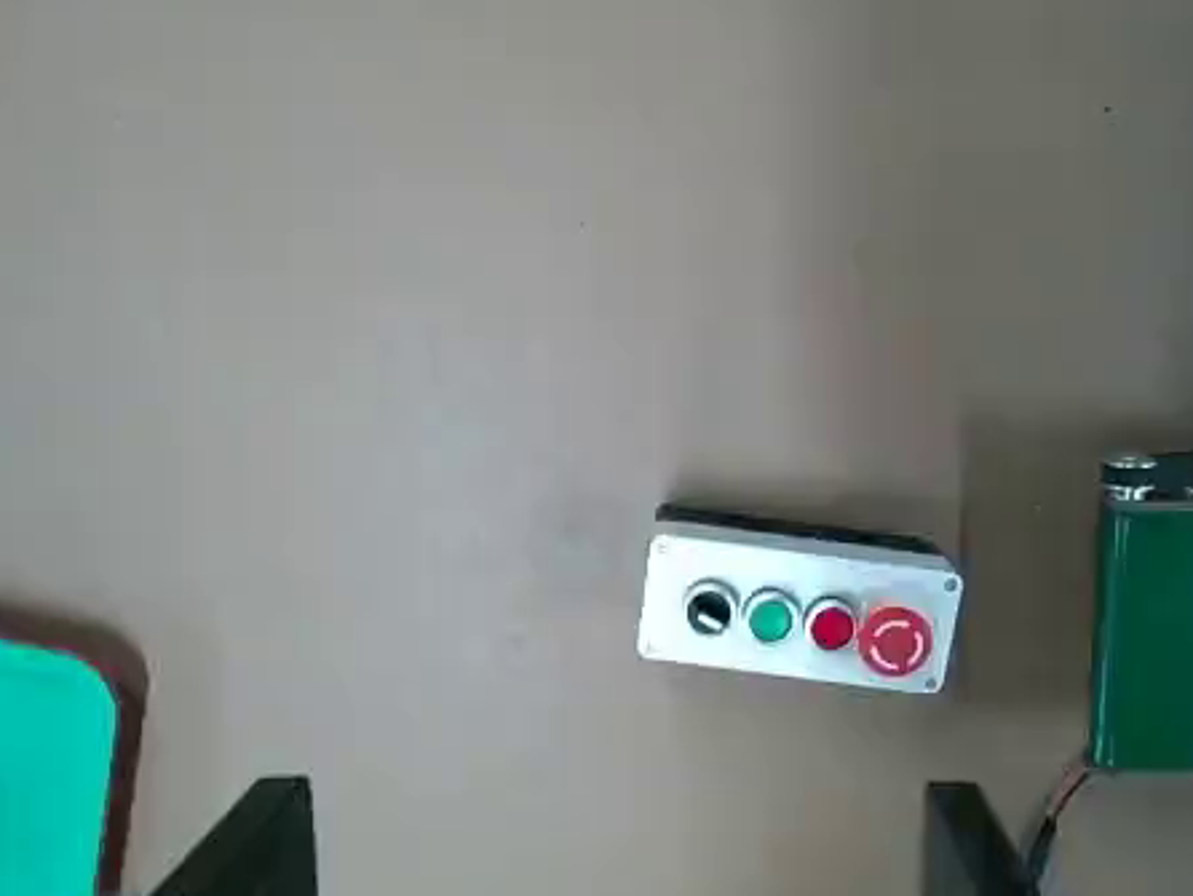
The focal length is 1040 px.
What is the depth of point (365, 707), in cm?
64.9
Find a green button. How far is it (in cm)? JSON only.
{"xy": [769, 619], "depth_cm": 55.5}
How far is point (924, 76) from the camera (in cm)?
57.1
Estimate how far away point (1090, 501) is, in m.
0.62
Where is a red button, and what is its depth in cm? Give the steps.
Pixel: (894, 645)
Edge pixels: (859, 641), (932, 641)
Apparent size = 932 − 859 = 73 px
True size ≈ 3.8 cm
Depth = focal length × true size ÷ apparent size = 1040 × 3.8 ÷ 73 = 54.1 cm
